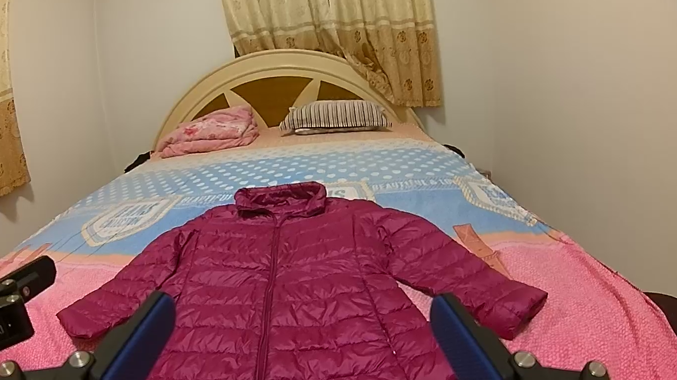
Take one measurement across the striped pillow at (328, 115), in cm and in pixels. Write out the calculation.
Physical size ~ 54.8 cm
Opposite edges: (284, 118), (383, 113)
Size in the image = sqrt((383 - 284)**2 + (118 - 113)**2) = 99 px
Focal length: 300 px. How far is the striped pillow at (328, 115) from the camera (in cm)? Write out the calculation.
Distance = focal length * physical size / size in the image = 300 * 54.8 / 99 = 166.1 cm
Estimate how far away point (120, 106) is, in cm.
203.8
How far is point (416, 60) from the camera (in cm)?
164.8
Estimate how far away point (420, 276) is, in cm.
41.9
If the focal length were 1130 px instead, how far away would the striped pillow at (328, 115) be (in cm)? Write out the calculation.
Distance = focal length * physical size / size in the image = 1130 * 54.8 / 99 = 625.5 cm
